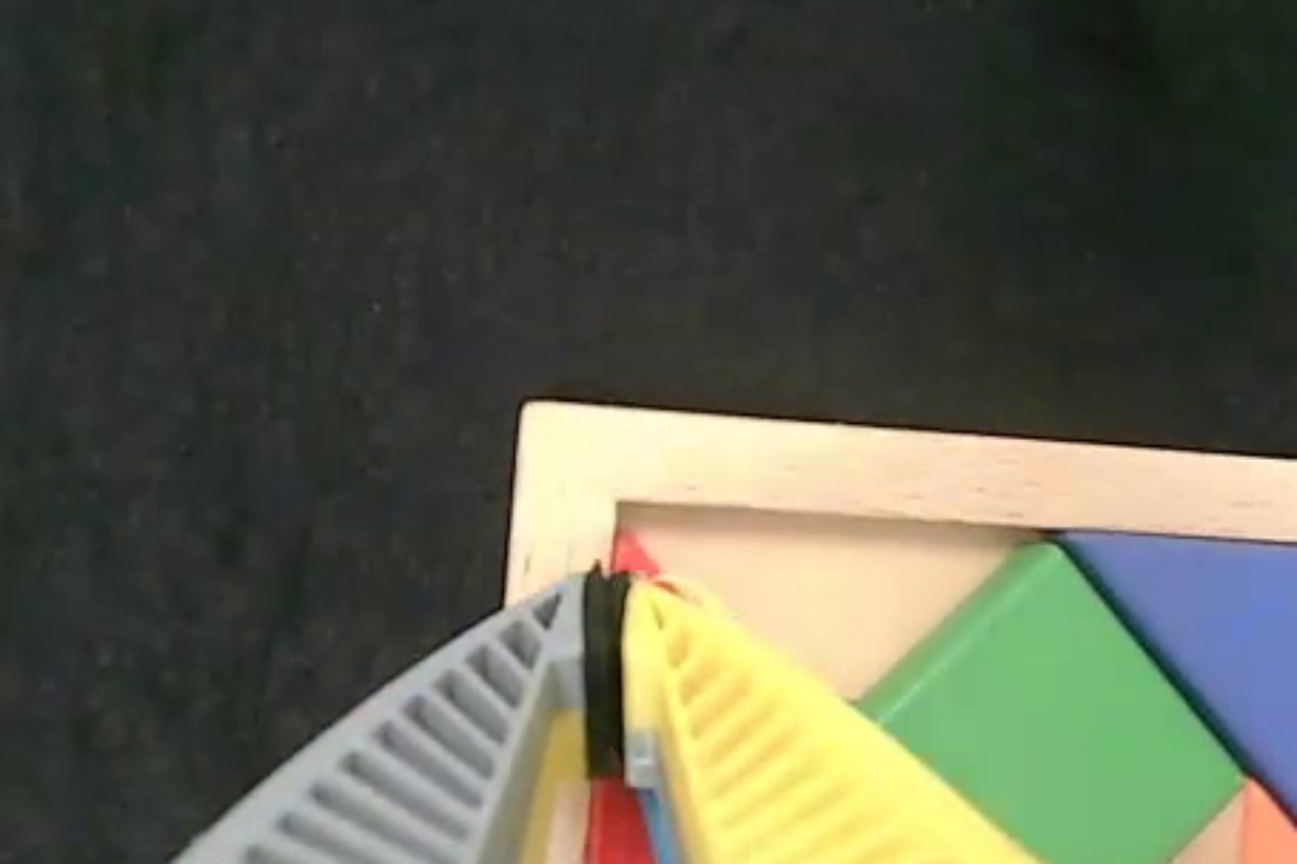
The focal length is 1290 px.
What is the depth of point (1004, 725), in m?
0.144
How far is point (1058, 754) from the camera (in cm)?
14.5
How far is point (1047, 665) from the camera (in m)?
0.146
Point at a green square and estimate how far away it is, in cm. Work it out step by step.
Position in the image: (1047, 722)
Endpoints: (950, 619), (1183, 845)
Span in pixels = √((1183 − 950)² + (845 − 619)²) = 325 px
Actual span ≈ 3.7 cm
Distance = focal length × actual span / span in pixels = 1290 × 3.7 / 325 = 14.7 cm
